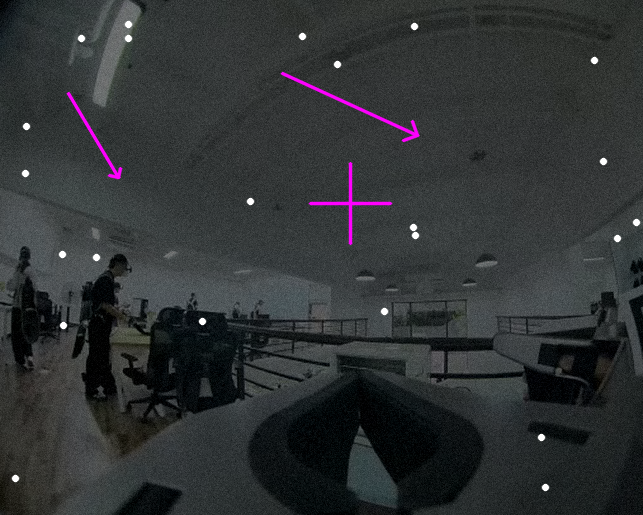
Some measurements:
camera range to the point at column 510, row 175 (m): 2.18
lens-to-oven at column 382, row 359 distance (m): 0.68
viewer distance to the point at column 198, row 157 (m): 2.61
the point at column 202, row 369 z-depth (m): 1.19
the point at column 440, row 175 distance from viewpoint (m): 2.71
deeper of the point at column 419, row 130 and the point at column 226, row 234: point at column 226, row 234
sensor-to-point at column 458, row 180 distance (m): 2.67
